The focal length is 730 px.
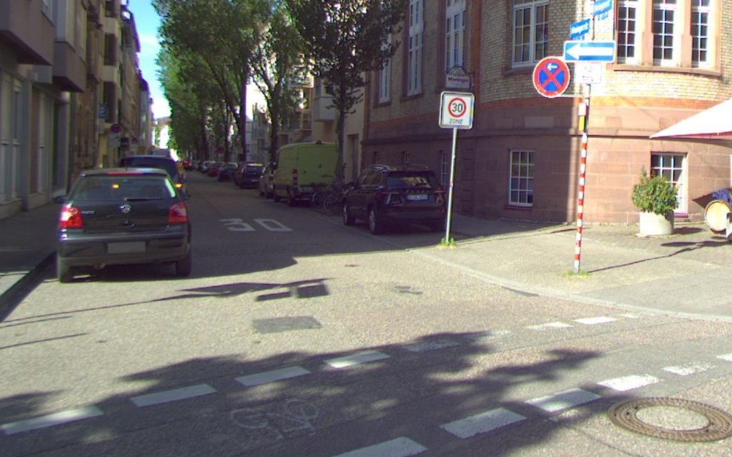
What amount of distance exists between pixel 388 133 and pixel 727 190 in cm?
1720

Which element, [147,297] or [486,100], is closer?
[147,297]

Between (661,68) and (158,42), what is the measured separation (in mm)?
25785

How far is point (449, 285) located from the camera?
9.51 metres

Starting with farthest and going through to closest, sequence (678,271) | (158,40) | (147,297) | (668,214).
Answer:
(158,40) > (668,214) > (678,271) > (147,297)

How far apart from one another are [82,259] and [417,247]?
618cm

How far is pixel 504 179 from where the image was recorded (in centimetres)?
1937

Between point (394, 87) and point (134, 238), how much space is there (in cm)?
2099

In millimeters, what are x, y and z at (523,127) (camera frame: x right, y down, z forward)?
(4142, -2544, 18582)

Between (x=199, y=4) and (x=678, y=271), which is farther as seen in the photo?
(x=199, y=4)

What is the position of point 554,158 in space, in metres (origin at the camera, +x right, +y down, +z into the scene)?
(4.83, -1.70, 18.01)

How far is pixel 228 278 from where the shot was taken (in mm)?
10120

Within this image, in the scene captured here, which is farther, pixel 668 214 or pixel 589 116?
pixel 589 116

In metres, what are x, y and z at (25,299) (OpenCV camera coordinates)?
(-3.73, 0.73, 8.94)

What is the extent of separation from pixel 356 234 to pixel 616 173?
651 centimetres

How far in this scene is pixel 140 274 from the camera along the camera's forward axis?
1058cm

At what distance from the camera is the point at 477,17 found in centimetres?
2103

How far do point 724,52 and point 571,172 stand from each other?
4974 millimetres

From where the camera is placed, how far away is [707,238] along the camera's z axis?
1357cm

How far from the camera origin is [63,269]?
10054 millimetres

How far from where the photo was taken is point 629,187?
1720cm

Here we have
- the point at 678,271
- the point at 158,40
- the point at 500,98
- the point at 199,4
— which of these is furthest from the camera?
the point at 199,4

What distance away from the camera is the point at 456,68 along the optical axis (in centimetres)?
2099
